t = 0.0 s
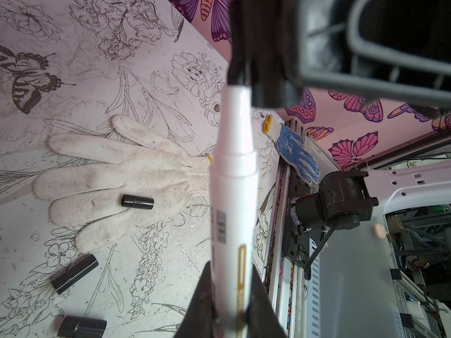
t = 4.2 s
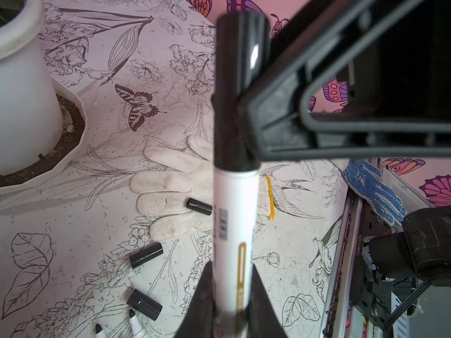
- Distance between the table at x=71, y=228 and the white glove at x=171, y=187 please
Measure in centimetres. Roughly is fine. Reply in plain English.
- roughly 11 cm
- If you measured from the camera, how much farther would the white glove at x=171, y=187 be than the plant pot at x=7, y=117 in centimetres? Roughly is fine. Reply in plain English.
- Roughly 10 cm.
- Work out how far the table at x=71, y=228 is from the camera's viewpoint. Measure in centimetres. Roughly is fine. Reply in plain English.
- About 21 cm from the camera.
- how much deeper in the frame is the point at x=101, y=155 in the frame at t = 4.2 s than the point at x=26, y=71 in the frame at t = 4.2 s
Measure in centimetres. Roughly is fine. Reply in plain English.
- by 10 cm
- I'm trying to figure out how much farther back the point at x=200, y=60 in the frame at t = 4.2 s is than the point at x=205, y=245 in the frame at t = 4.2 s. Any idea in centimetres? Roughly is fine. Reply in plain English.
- 18 cm, approximately.
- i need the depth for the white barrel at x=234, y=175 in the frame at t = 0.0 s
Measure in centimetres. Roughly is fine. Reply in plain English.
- It's 5 cm away.
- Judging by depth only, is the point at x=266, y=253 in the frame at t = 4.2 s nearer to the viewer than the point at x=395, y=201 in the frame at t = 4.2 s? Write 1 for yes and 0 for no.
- 1
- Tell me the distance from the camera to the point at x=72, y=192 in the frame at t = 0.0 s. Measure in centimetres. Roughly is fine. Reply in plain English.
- Around 21 cm.
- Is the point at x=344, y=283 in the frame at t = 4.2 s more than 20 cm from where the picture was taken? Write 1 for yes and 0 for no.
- 1
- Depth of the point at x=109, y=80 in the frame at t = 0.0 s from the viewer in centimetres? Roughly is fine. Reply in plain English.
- I'd estimate 28 cm.
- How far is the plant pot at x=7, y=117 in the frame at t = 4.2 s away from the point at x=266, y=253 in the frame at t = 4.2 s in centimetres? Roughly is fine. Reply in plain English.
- It's about 31 cm.
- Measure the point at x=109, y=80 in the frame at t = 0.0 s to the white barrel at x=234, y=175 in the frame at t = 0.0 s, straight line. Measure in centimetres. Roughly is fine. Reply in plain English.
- My estimate is 31 cm.
